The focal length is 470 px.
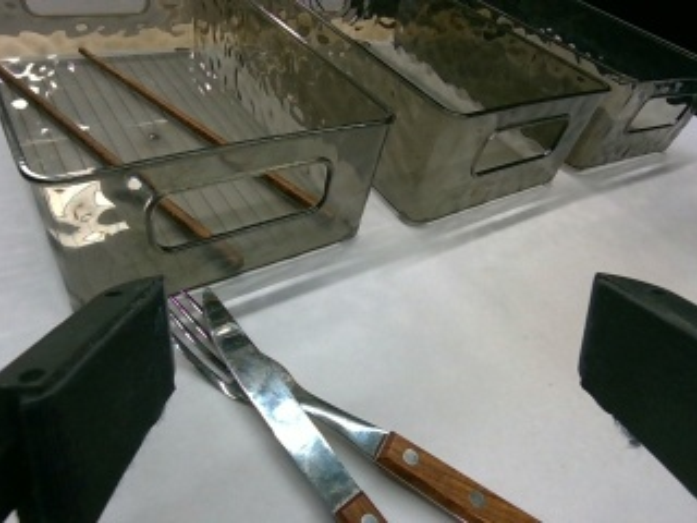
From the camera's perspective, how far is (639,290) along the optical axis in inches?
3.27

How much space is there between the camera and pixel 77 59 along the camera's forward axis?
354 mm

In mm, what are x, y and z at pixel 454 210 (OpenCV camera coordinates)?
(67, -33, 302)

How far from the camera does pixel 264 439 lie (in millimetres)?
180

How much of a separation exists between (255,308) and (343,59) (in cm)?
16.7

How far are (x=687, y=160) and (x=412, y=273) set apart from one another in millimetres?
349

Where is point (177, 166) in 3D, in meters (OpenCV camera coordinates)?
(-0.062, -0.034, 0.170)

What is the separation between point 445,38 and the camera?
42.2 cm

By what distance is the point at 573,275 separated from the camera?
0.291m

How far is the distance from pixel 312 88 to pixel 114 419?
235 mm

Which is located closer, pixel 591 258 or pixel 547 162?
pixel 591 258

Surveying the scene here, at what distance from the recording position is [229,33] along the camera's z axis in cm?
33.5

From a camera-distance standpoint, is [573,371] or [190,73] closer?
[573,371]

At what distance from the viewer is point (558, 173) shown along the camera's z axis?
0.379 metres

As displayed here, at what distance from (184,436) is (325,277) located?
10.5 centimetres

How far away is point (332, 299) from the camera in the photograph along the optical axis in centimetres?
23.8

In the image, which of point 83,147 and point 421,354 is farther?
point 83,147

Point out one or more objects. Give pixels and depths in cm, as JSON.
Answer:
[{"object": "knife", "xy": [275, 404], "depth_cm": 18.4}, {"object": "fork", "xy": [369, 434], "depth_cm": 18.1}]
